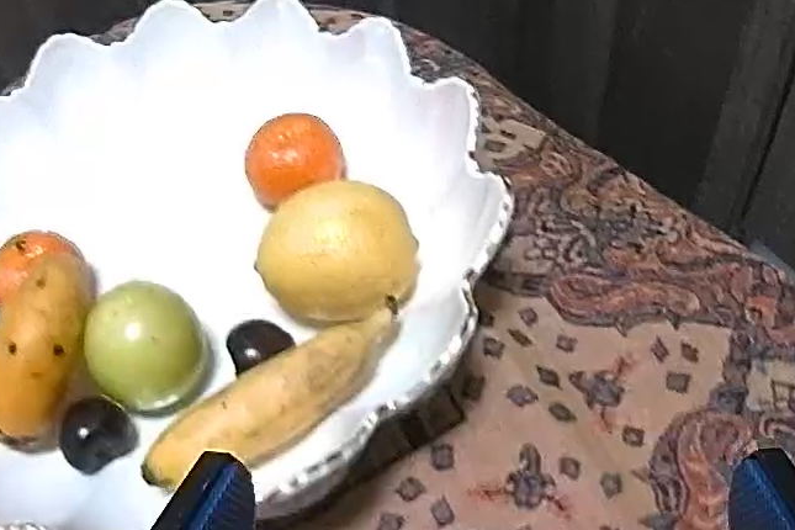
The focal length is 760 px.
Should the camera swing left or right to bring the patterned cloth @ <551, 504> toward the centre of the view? Right
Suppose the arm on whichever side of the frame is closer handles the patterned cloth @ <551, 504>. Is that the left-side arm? No
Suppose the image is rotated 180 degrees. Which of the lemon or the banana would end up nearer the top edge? The banana
